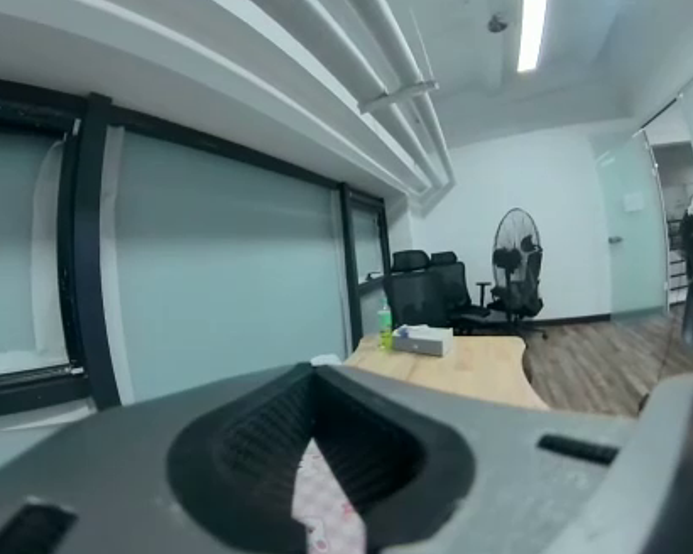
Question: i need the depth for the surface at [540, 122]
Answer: Depth: 2.63 meters.

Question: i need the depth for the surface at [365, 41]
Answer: Depth: 1.72 meters.

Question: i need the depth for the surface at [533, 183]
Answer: Depth: 2.79 meters.

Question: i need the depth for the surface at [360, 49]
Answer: Depth: 1.59 meters.

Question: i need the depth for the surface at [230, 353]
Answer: Depth: 1.08 meters.

